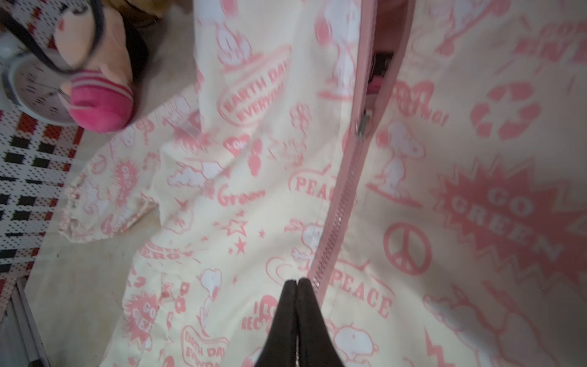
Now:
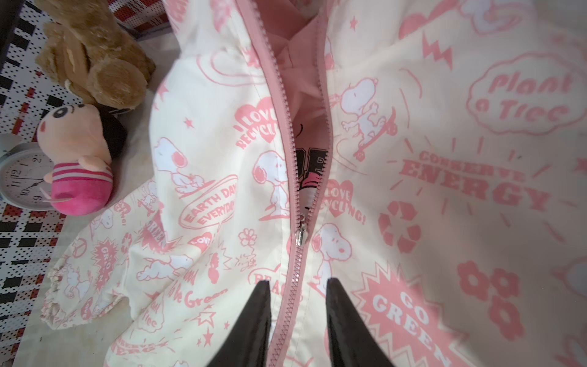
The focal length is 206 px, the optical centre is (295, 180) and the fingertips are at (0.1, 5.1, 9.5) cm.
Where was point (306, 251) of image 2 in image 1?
[367, 148]
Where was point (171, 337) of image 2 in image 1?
[197, 247]
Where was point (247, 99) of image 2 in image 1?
out of view
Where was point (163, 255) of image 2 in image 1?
[195, 160]
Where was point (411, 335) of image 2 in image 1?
[497, 234]
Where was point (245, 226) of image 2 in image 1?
[298, 100]
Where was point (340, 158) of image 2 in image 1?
[415, 57]
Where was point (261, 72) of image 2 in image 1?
out of view
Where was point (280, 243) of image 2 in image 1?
[335, 135]
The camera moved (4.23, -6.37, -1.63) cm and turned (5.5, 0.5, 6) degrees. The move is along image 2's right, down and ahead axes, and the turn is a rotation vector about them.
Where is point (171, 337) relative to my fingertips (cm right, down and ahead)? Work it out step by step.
Match in image 1: (197, 247)
Lens distortion: small, but non-square pixels can throw off triangulation
Depth by eye ~ 21.8 cm
Right of the camera ~ -13.2 cm
Down from the camera ~ 15.6 cm
Offset = (right, down, depth) - fingertips = (-13.2, 15.6, 21.8) - (0.1, 5.1, 9.5) = (-13.3, 10.5, 12.3) cm
Would closing now pinch that exact spot? no
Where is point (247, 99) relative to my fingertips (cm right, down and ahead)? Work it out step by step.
Match in image 1: out of view, so can't triangulate
Depth by eye ~ 11.3 cm
Right of the camera ~ -2.6 cm
Down from the camera ~ -4.1 cm
Offset = (right, down, depth) - fingertips = (-2.6, -4.1, 11.3) - (0.1, 5.1, 9.5) = (-2.7, -9.2, 1.8) cm
Would closing now pinch that exact spot? no
